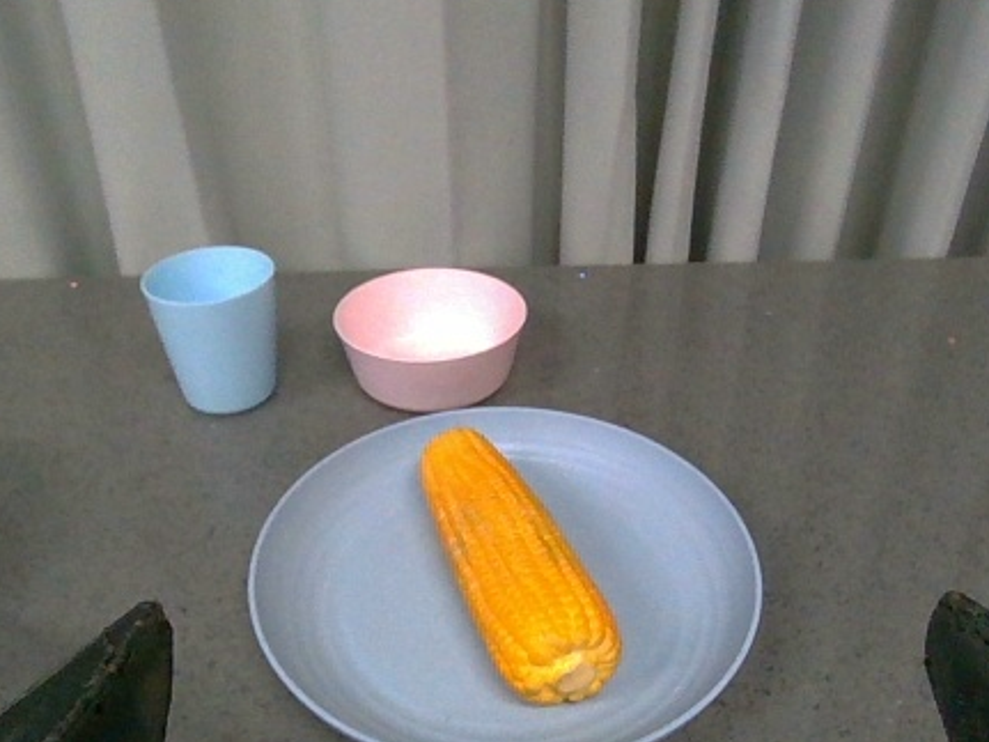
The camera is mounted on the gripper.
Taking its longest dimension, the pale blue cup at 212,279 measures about 4.0 inches.
